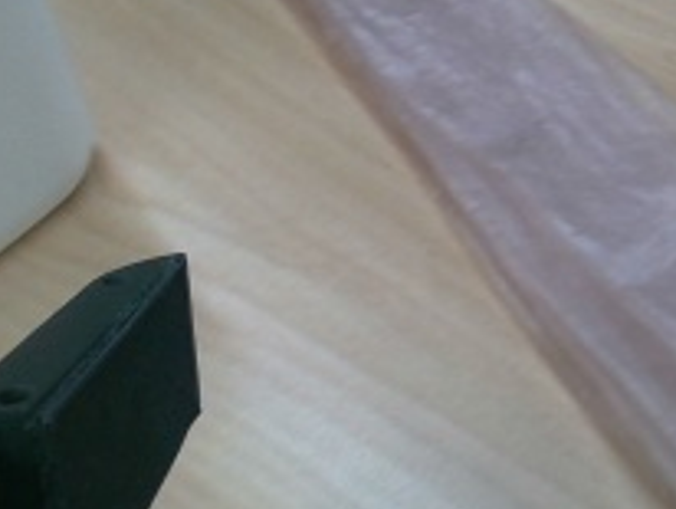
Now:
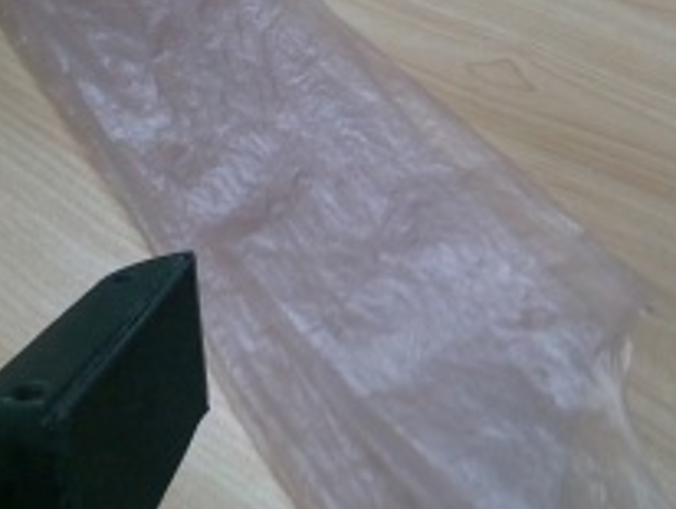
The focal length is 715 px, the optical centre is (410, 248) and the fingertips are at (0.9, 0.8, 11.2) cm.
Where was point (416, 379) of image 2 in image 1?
[661, 278]
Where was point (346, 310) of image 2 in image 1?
[597, 223]
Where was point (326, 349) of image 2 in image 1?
[587, 249]
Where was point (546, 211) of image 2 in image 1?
out of view
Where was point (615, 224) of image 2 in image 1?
out of view
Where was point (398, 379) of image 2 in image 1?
[644, 279]
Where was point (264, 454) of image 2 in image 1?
[530, 331]
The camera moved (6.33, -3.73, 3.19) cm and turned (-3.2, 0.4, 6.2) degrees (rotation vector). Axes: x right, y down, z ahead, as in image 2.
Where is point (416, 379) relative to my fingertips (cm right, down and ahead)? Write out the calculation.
Same point in image 1: (661, 278)
Lens distortion: small
Corrected for the turn = (661, 278) rotated by (3.2, -0.4, -6.2) degrees = (655, 211)
Disparity in x = 655 − 416 = 239 px
Pixels from centre = 655 − 410 = 245 px
Depth = (focal length × move right − pixels from centre × move ahead) ÷ disparity = (715 × 6.33 − 245 × 3.19) ÷ 239 = (4525.95 − 781.55) ÷ 239 = 3744.4 ÷ 239 = 15.7 cm
Right of the camera = (x − centre x) × depth ÷ focal length = (416 − 410) × 15.7 ÷ 715 = 0.1 cm
Down from the camera = (y − centre y) × depth ÷ focal length = (379 − 248) × 15.7 ÷ 715 = 2.9 cm
Offset = (right, down, depth) − fingertips = (0.1, 2.9, 15.7) − (0.9, 0.8, 11.2) = (-0.8, 2.1, 4.5) cm
Between the fingers? no
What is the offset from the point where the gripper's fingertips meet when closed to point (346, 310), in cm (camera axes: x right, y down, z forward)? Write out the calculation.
Same point in image 1: (597, 223)
Lens distortion: small
Corrected for the turn = (597, 223) rotated by (3.2, -0.4, -6.2) degrees = (587, 163)
Disparity in x = 587 − 346 = 241 px
Pixels from centre = 587 − 410 = 177 px
Depth = (focal length × move right − pixels from centre × move ahead) ÷ disparity = (715 × 6.33 − 177 × 3.19) ÷ 241 = (4525.95 − 564.63) ÷ 241 = 3961.32 ÷ 241 = 16.4 cm
Right of the camera = (x − centre x) × depth ÷ focal length = (346 − 410) × 16.4 ÷ 715 = -1.5 cm
Down from the camera = (y − centre y) × depth ÷ focal length = (310 − 248) × 16.4 ÷ 715 = 1.4 cm
Offset = (right, down, depth) − fingertips = (-1.5, 1.4, 16.4) − (0.9, 0.8, 11.2) = (-2.4, 0.6, 5.2) cm
Between the fingers? no
